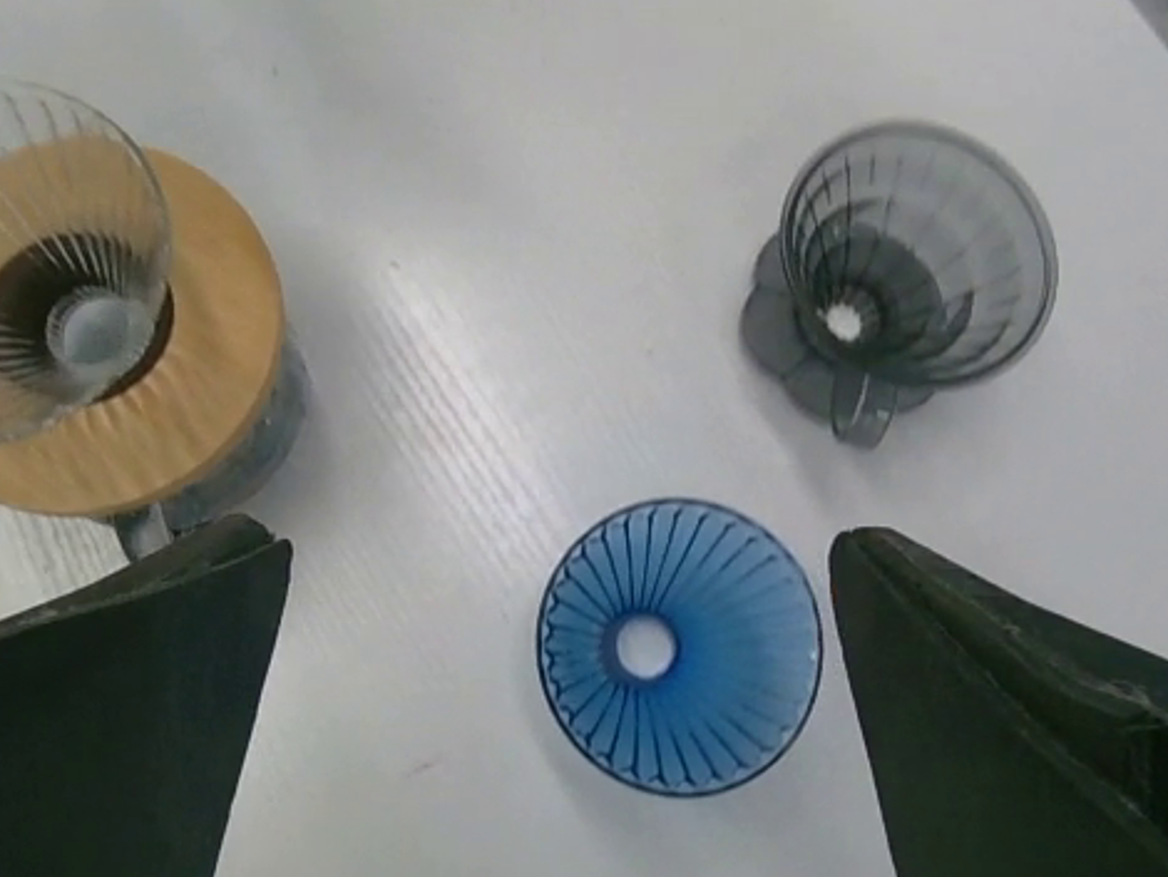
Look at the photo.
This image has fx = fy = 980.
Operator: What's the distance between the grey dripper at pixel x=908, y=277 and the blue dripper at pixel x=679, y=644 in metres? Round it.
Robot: 0.18 metres
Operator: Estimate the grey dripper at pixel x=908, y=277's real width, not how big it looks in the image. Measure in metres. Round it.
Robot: 0.12 metres
